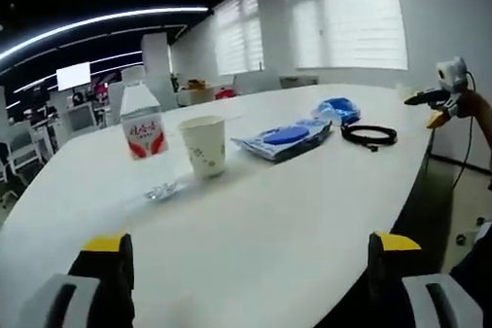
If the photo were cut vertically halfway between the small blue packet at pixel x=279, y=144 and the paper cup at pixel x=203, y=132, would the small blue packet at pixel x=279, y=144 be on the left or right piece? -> right
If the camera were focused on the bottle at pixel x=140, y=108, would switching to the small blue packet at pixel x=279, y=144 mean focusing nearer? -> no
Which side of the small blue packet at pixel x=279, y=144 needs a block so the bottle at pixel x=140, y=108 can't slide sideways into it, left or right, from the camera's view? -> left
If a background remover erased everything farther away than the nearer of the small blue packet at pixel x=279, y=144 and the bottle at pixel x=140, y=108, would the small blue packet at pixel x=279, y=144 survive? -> no
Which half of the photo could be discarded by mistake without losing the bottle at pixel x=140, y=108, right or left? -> right
